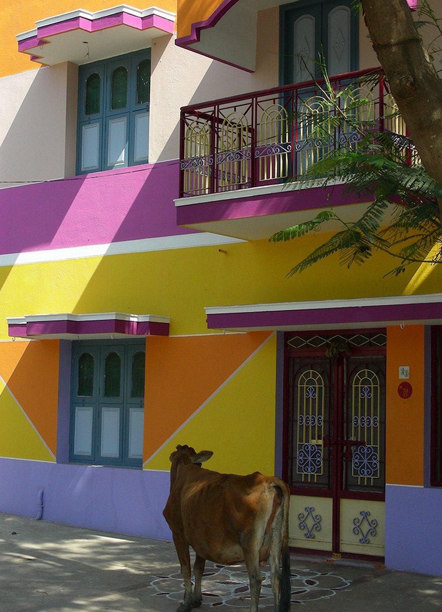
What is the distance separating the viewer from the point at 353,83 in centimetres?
752

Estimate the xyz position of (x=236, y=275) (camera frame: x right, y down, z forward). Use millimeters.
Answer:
(206, -400, 11570)

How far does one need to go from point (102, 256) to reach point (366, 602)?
21.6 feet

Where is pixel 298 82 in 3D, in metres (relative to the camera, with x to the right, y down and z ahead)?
(1.01, -2.91, 11.41)

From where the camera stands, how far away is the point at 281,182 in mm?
10289

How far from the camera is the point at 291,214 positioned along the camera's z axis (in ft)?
32.8

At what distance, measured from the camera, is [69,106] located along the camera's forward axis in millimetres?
13695

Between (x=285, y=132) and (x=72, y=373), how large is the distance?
5189mm

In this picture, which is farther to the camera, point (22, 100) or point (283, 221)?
point (22, 100)

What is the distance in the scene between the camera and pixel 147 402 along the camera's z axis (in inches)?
480

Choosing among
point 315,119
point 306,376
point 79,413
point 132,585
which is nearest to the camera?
point 315,119

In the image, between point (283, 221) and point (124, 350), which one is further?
point (124, 350)

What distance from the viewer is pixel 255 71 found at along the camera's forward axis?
38.2 ft

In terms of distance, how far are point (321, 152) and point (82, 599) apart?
18.1ft

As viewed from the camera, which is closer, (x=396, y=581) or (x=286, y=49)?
(x=396, y=581)

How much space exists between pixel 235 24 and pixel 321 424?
5.26m

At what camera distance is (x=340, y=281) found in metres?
10.6

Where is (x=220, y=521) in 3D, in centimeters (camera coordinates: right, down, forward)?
(-1, 190, 771)

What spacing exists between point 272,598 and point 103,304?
5613mm

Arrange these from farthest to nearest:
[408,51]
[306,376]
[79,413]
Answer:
[79,413], [306,376], [408,51]

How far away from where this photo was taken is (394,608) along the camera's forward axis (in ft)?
27.2

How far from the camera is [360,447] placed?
10.5 metres

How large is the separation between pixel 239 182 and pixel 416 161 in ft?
9.06
